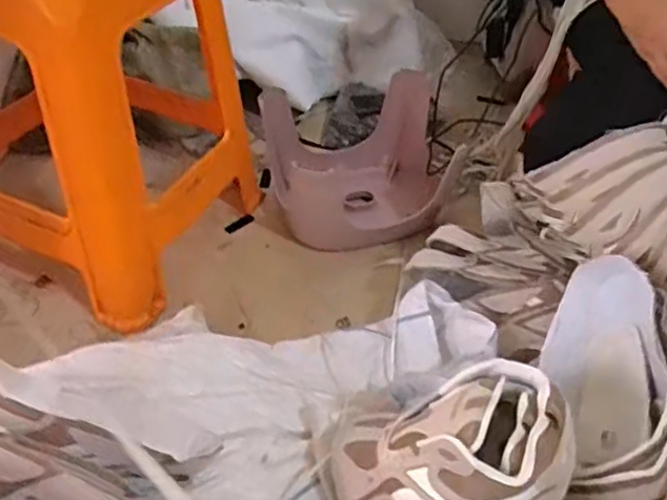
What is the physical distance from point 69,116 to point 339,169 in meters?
0.51

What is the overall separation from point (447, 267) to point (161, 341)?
15.07 inches

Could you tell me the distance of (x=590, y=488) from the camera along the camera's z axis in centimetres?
61.1

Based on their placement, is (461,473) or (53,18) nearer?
(461,473)

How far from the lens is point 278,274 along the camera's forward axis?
1062 millimetres

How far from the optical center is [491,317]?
2.854 feet

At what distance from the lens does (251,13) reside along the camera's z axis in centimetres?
131.6

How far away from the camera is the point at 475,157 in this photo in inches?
48.87

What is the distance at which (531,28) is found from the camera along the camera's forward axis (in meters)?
1.29

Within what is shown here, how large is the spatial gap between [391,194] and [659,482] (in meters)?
0.74

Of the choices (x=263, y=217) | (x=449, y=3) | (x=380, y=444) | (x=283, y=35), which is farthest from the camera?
(x=449, y=3)

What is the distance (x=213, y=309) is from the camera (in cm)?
100.4

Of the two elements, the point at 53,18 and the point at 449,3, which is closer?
the point at 53,18

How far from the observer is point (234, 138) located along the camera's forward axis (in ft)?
3.39

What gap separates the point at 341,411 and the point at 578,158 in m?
0.40

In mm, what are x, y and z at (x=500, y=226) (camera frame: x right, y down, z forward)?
(228, -32, 935)

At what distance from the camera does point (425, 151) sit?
123.2cm

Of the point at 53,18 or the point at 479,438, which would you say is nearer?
the point at 479,438

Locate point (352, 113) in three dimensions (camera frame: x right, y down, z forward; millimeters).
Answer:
(39, -275, 1377)

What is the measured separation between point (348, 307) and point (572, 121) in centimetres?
45.1

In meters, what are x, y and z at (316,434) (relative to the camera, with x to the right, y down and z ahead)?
(-0.020, 0.209, 0.772)

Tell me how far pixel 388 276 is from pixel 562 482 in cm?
50.0

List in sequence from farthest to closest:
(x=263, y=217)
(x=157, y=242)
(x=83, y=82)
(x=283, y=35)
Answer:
1. (x=283, y=35)
2. (x=263, y=217)
3. (x=157, y=242)
4. (x=83, y=82)
